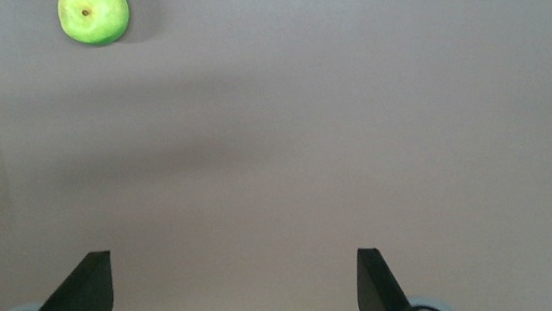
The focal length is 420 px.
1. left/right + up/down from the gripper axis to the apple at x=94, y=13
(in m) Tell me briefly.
Move 0.18 m left and 0.13 m up.
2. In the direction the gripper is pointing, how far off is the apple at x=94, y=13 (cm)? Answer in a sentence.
The along-axis distance from the fingertips to the apple at x=94, y=13 works out to 35 cm.
